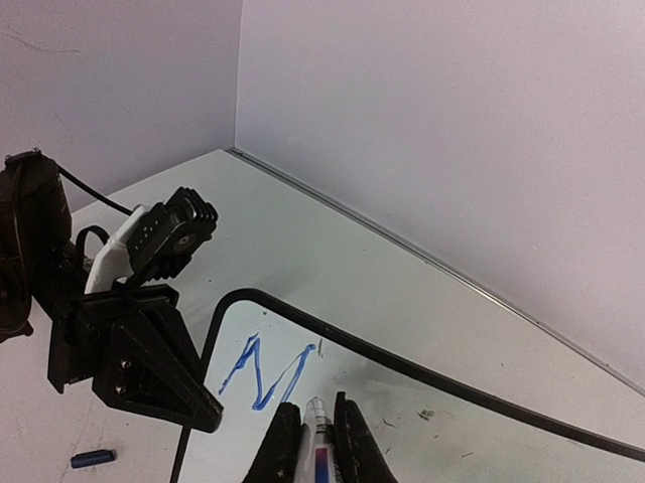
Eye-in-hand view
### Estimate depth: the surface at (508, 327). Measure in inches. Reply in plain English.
The distance from the camera to the surface at (508, 327) is 16.7 inches.

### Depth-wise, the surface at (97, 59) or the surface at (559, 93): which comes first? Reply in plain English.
In the comparison between the surface at (97, 59) and the surface at (559, 93), the closer to the camera is the surface at (559, 93).

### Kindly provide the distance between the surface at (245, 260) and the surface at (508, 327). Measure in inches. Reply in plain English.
The real-world distance between the surface at (245, 260) and the surface at (508, 327) is approximately 14.9 inches.

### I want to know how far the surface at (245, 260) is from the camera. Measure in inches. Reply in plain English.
In this image, the depth of the surface at (245, 260) is roughly 18.2 inches.

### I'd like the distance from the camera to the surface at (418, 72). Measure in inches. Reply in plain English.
The surface at (418, 72) sits 16.9 inches from the camera.

